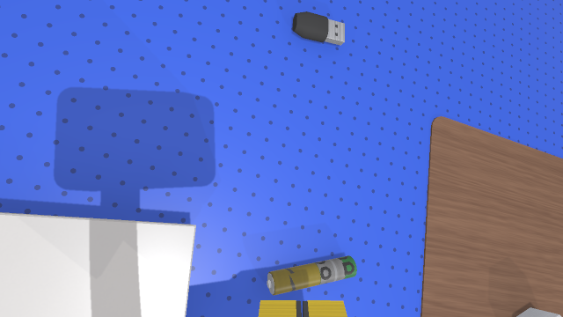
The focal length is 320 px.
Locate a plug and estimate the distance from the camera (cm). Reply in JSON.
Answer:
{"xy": [318, 28], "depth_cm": 18.0}

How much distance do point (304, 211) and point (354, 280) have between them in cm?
4.6

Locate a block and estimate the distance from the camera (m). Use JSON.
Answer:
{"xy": [93, 267], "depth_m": 0.110}

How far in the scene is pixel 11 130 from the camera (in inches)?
5.11

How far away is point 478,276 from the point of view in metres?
0.20

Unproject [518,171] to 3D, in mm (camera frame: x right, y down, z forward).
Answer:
(167, 9, 229)

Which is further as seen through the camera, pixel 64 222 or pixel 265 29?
pixel 265 29

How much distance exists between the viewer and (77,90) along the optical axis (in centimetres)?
14.1

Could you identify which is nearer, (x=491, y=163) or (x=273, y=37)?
(x=273, y=37)

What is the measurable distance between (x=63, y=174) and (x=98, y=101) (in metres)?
0.03

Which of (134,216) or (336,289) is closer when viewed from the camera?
(134,216)

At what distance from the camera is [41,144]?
132 millimetres

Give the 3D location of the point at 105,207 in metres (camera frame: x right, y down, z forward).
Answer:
(-0.074, 0.021, 0.137)

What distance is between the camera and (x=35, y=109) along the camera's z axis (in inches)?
5.27

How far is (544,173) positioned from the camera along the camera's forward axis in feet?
0.78

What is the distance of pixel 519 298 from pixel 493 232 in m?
0.04

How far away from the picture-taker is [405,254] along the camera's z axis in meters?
0.18

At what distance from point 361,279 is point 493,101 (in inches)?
6.48

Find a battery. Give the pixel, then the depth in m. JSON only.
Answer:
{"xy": [310, 275], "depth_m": 0.152}

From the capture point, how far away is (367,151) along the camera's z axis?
0.19 meters
